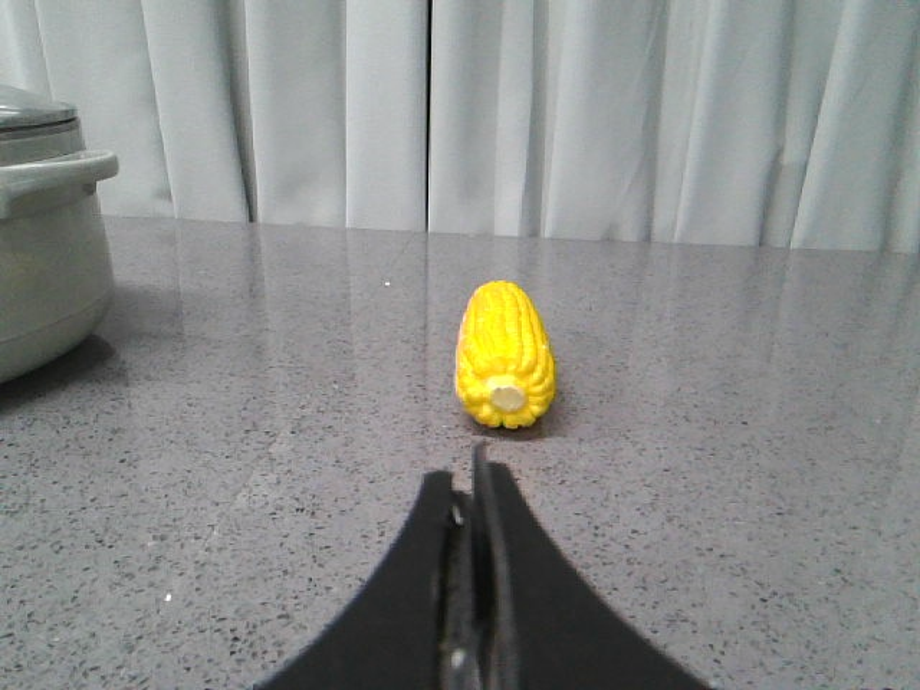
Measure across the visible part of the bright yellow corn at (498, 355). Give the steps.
Actual size ≈ 4.9 cm
Edges: (456, 355), (551, 355)
Apparent size = 551 − 456 = 95 px
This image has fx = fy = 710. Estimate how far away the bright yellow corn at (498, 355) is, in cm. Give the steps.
Depth = focal length × actual size ÷ apparent size = 710 × 4.9 ÷ 95 = 36.6 cm
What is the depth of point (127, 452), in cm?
33.2
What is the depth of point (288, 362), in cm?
43.2
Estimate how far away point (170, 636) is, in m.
0.228
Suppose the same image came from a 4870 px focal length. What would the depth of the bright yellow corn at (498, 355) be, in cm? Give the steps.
Depth = focal length × actual size ÷ apparent size = 4870 × 4.9 ÷ 95 = 251.2 cm
